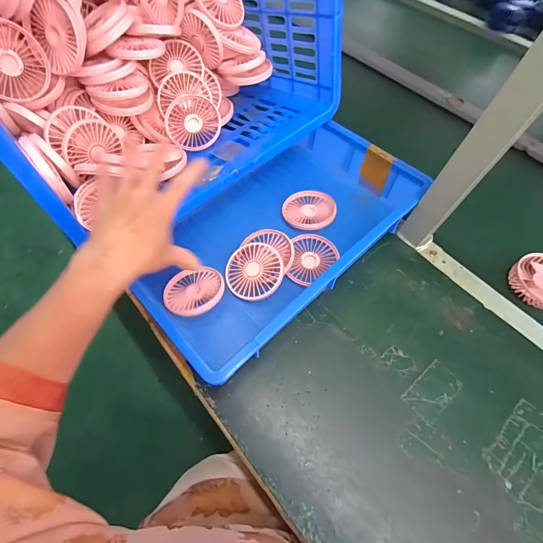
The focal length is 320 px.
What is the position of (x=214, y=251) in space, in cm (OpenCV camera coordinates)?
(-9.3, -3.2, 50.4)

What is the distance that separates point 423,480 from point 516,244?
3.227ft

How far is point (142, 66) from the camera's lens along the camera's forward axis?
0.493 meters

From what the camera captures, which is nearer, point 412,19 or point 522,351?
point 522,351

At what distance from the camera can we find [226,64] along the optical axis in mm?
538

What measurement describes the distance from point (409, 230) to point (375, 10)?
97.6cm

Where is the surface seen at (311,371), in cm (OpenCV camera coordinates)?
(5.4, 13.6, 43.4)

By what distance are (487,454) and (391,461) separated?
116 millimetres

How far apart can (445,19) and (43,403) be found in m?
1.347

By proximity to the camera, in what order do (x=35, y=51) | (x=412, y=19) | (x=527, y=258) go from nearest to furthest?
(x=35, y=51)
(x=527, y=258)
(x=412, y=19)

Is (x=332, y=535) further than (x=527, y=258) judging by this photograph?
No

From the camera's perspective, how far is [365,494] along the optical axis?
1.225 feet

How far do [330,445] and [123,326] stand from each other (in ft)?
2.699

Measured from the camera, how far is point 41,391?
0.241m

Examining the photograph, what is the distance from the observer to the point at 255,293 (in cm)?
45.2

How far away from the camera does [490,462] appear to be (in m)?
0.391

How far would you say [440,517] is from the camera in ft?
1.196

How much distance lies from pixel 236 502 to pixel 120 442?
54.6 cm

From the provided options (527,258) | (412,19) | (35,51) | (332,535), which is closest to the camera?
(332,535)

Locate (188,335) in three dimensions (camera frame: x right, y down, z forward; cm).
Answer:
(-11.6, 8.9, 43.2)

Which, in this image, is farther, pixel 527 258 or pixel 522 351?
pixel 527 258

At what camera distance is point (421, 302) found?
19.09 inches

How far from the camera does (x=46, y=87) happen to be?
41.1 centimetres
